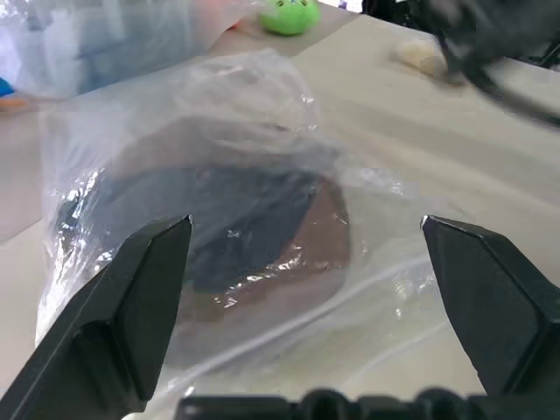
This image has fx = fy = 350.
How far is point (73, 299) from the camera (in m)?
0.065
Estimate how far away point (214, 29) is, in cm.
44.7
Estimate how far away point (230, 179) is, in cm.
26.9
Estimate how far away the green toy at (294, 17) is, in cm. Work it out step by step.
Physical size ≈ 9.7 cm
Edges: (258, 17), (318, 17)
Size in pixels = 318 - 258 = 60 px
Distance = focal length * physical size / size in pixels = 350 * 9.7 / 60 = 56.6 cm
